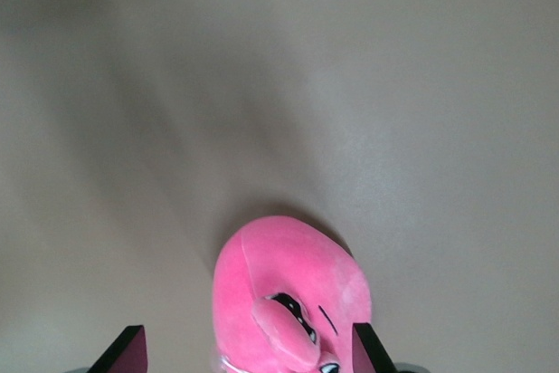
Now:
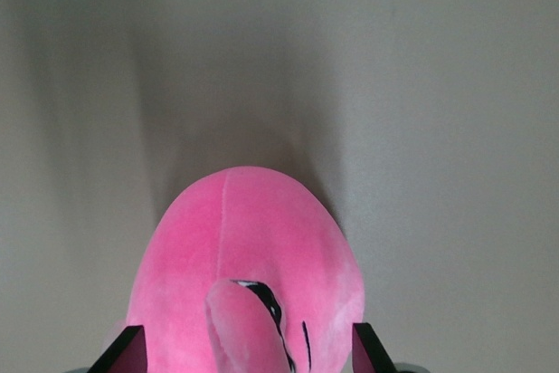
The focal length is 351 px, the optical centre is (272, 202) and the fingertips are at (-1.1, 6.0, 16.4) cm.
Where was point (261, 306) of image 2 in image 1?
[283, 307]
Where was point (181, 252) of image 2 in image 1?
[231, 292]
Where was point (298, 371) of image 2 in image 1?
[327, 336]
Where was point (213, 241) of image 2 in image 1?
[247, 279]
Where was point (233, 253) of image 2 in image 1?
[260, 281]
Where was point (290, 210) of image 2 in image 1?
[285, 241]
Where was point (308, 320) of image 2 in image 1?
[322, 303]
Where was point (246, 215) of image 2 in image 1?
[260, 256]
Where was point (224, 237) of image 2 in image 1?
[252, 274]
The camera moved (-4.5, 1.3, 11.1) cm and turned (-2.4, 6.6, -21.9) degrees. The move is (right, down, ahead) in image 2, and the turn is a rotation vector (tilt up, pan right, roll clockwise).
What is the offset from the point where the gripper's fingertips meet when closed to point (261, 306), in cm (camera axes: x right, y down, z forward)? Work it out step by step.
In image 1: (283, 307)
Lens distortion: small
Without the rotation = (283, 307) rotated by (2.4, -6.6, 21.9) degrees = (206, 281)
Parallax in x = 206 - 261 = -55 px
Pixels from centre = 206 - 272 = -66 px
Depth = (focal length * move right - pixels from centre * move ahead) / parallax = (351 * (-4.5) - (-66) * 11.1) / (-55) = (-1579.5 - (-732.6)) / (-55) = -846.9 / (-55) = 15.4 cm
Right of the camera = (x - centre x) * depth / focal length = (261 - 272) * 15.4 / 351 = -0.5 cm
Down from the camera = (y - centre y) * depth / focal length = (306 - 202) * 15.4 / 351 = 4.6 cm
Offset = (right, down, depth) - fingertips = (-0.5, 4.6, 15.4) - (-1.1, 6.0, 16.4) = (0.6, -1.4, -1.0) cm
Is that point where the fingertips would close? maybe
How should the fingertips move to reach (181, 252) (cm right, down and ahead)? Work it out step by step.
In image 1: (231, 292)
Lens distortion: small
Without the rotation = (231, 292) rotated by (2.4, -6.6, 21.9) degrees = (162, 249)
Parallax in x = 162 - 181 = -19 px
Pixels from centre = 162 - 272 = -110 px
Depth = (focal length * move right - pixels from centre * move ahead) / parallax = (351 * (-4.5) - (-110) * 11.1) / (-19) = (-1579.5 - (-1221)) / (-19) = -358.5 / (-19) = 18.9 cm
Right of the camera = (x - centre x) * depth / focal length = (181 - 272) * 18.9 / 351 = -4.9 cm
Down from the camera = (y - centre y) * depth / focal length = (252 - 202) * 18.9 / 351 = 2.7 cm
Offset = (right, down, depth) - fingertips = (-4.9, 2.7, 18.9) - (-1.1, 6.0, 16.4) = (-3.8, -3.3, 2.5) cm
Is that point where the fingertips would close? no
